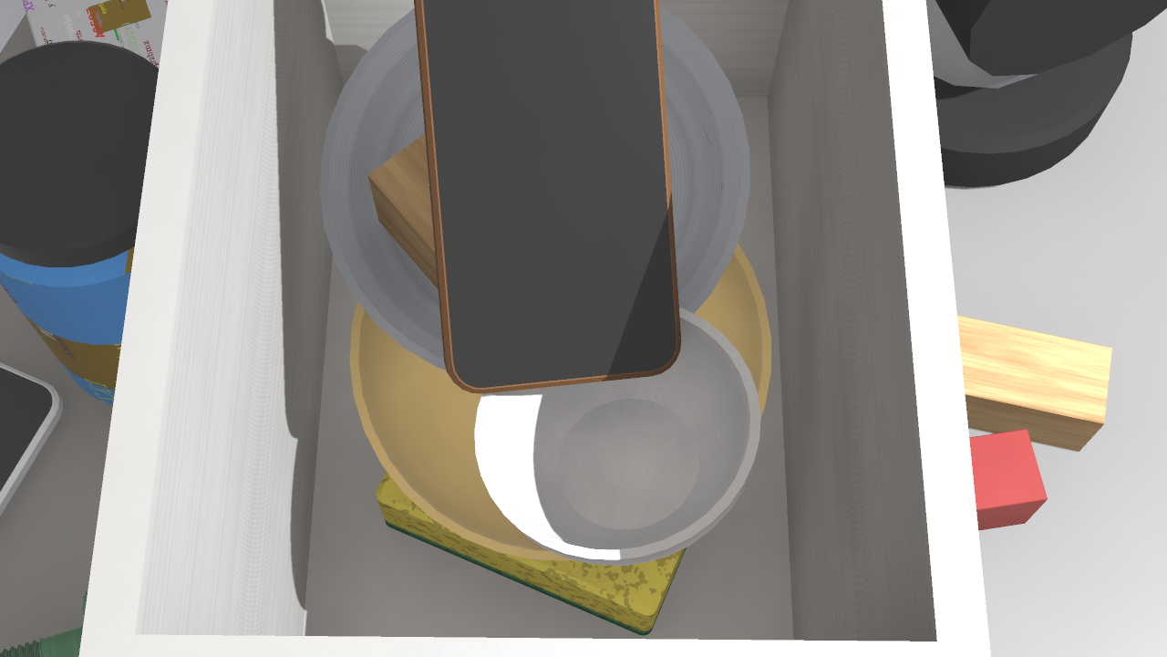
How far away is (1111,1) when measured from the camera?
55.1cm

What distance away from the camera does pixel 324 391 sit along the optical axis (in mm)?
599

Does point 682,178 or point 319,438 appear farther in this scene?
point 319,438

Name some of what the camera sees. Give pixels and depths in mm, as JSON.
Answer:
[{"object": "block", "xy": [1033, 382], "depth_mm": 574}]

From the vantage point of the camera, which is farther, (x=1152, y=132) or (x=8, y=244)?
(x=1152, y=132)

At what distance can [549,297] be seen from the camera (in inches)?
18.00

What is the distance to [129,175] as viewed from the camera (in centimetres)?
48.3

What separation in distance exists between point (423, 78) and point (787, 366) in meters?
0.206

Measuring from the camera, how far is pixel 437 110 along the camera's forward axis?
1.460 feet

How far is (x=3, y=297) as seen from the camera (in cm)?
61.7

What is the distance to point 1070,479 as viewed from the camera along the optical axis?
0.592 meters

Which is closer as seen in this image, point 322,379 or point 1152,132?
point 322,379

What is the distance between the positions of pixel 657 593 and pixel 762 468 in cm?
7.8

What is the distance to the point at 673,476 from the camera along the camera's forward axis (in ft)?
1.565

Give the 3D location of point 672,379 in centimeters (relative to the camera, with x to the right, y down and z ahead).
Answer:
(2.8, 1.6, 48.7)

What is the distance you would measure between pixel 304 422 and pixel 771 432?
0.176 metres

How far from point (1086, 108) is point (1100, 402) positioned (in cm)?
12.4

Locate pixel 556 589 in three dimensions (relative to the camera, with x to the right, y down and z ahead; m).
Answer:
(-0.010, 0.093, 0.554)
